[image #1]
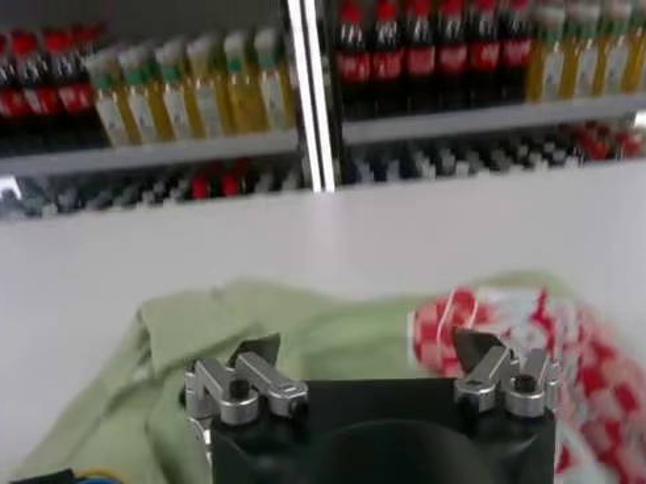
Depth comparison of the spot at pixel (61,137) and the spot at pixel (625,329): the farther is the spot at pixel (61,137).
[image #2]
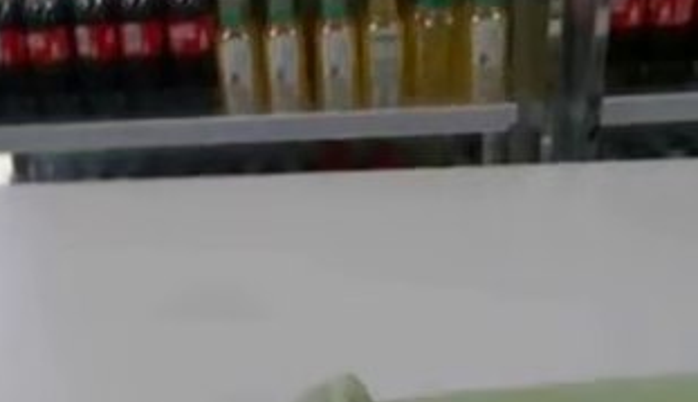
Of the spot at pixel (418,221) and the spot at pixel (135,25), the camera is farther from the spot at pixel (135,25).
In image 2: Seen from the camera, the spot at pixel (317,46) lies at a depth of 111 centimetres.
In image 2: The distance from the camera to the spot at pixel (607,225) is 48 centimetres.
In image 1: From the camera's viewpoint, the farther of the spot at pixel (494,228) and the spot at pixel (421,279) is the spot at pixel (494,228).
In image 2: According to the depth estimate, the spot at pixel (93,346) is 35 centimetres from the camera.
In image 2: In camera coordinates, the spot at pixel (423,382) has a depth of 32 centimetres.
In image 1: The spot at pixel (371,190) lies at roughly 48 centimetres from the camera.
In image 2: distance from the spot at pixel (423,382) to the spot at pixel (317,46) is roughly 85 centimetres
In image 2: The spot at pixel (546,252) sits 44 centimetres from the camera.
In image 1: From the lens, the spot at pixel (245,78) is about 97 centimetres away.
